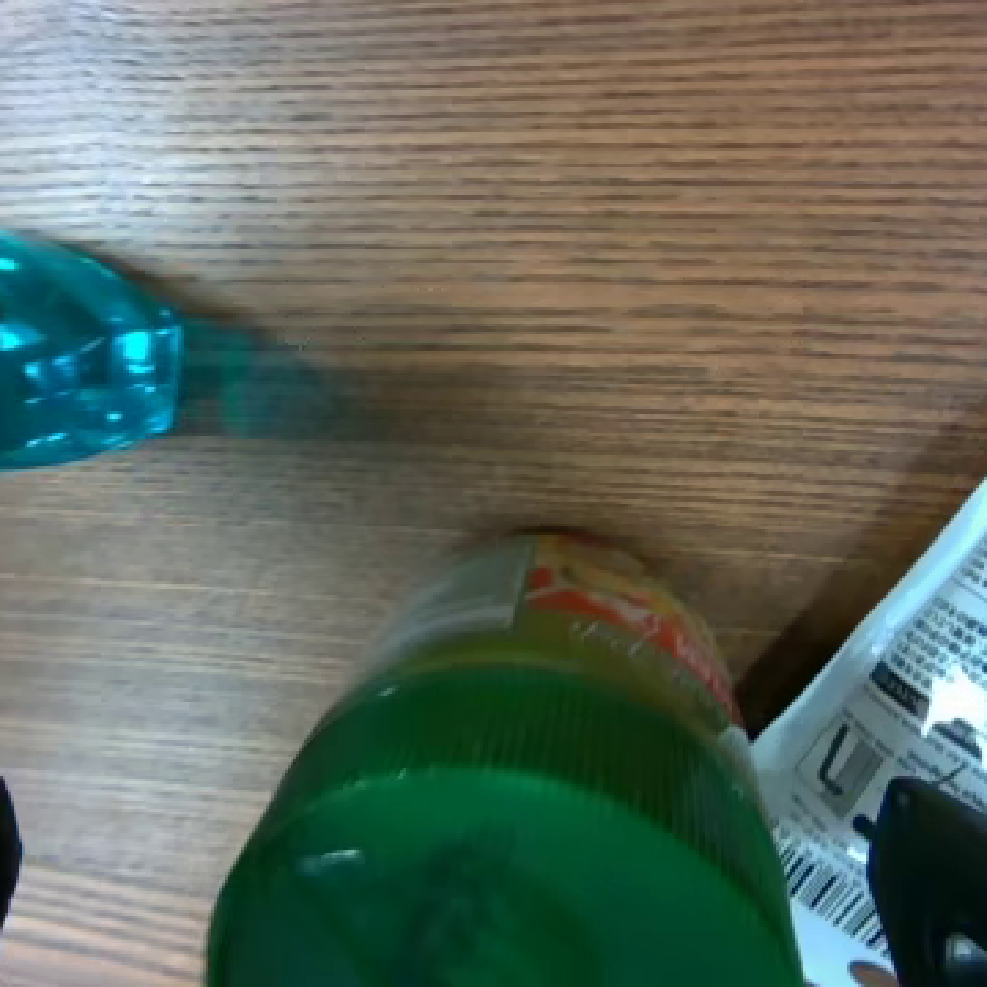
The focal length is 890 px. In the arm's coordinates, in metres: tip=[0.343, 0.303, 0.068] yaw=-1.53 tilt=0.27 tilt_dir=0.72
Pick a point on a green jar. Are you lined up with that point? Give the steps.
Green jar: pixel (511, 837)
Spot straight below the gripper: (442, 817)
Error right in the image ~ 0.008 m
Error up in the image ~ 0.003 m
Image right, in the arm's axes = (cos(yaw), sin(yaw)) = (cos(-1.53), sin(-1.53)) = (0.041, -0.999)
Image up, in the arm's axes = (-sin(yaw), cos(yaw)) = (0.999, 0.041)
Move = error right * image right + error up * image up = 0.008 * (0.041, -0.999) + 0.003 * (0.999, 0.041) = (0.003, -0.008) m
Goal = tip + move = (0.343, 0.303) + (0.003, -0.008) = (0.346, 0.295) m
Length of the move = sqrt(0.003**2 + (-0.008)**2) = 0.009 m
Lined up (within 0.02 m)? 0.009 < 0.02, so yes
